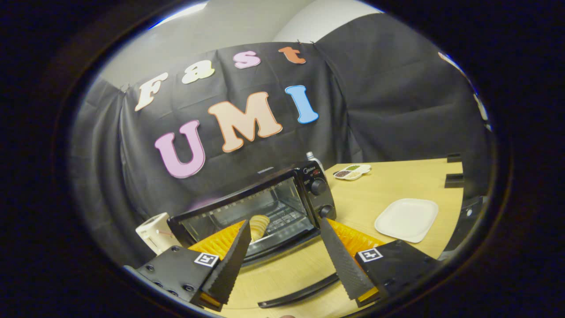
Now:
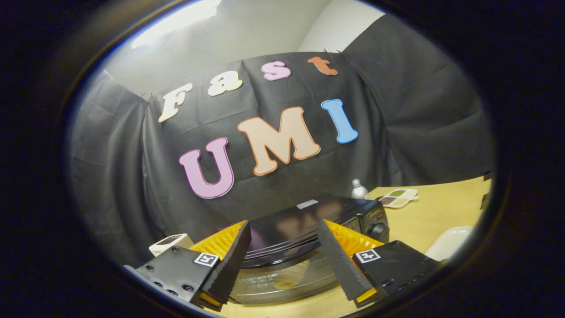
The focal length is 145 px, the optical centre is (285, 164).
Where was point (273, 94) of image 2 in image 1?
[241, 81]
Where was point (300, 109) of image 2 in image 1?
[265, 94]
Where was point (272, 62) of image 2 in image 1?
[244, 52]
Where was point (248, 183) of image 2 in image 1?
[218, 160]
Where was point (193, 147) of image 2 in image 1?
[167, 130]
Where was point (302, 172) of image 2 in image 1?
[265, 148]
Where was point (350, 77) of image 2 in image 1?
[317, 66]
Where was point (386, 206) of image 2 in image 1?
[340, 178]
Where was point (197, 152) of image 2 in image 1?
[171, 135]
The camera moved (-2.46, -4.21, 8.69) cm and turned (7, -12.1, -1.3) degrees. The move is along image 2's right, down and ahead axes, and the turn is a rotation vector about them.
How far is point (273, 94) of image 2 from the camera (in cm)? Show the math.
Match in image 1: (241, 81)
Lens distortion: too large to triangulate
Depth ≈ 70.2 cm
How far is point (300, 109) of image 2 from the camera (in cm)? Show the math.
Match in image 1: (265, 94)
Lens distortion: too large to triangulate
Depth ≈ 71.2 cm
